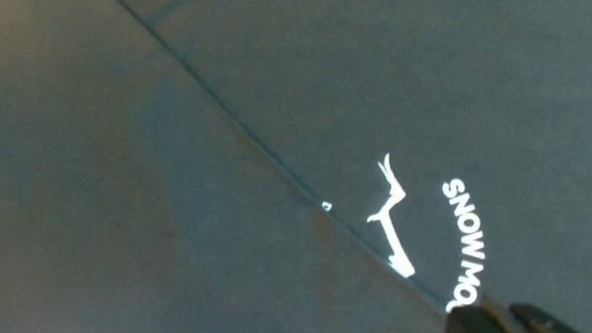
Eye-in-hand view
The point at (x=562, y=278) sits 28.4 centimeters from the camera.
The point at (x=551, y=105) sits 30.2 centimeters from the camera.
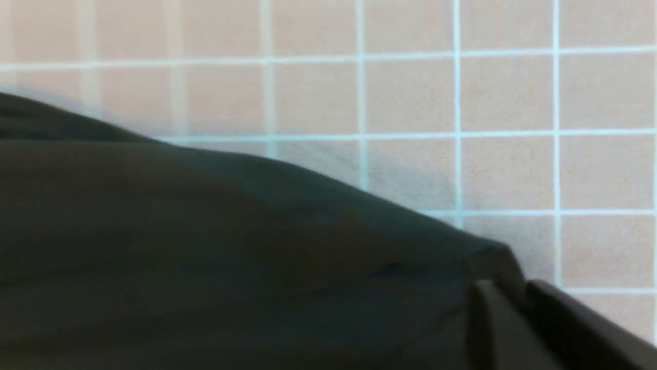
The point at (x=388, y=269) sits 21.8 centimeters from the camera.
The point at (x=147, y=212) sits 21.1 centimeters from the camera.
